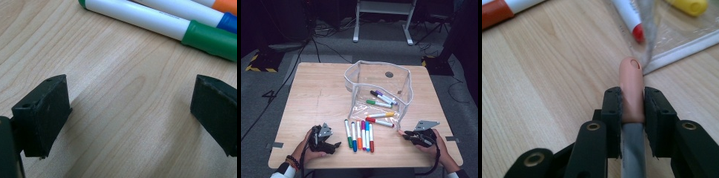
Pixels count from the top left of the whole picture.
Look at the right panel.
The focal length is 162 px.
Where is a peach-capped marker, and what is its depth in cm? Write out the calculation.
Position in the image: (631, 89)
Edges: (621, 90), (643, 90)
Apparent span = 643 − 621 = 22 px
True span ≈ 1.3 cm
Depth = focal length × true span ÷ apparent span = 162 × 1.3 ÷ 22 = 9.6 cm
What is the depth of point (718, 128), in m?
0.113
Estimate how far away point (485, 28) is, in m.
0.153
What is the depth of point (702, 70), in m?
0.132
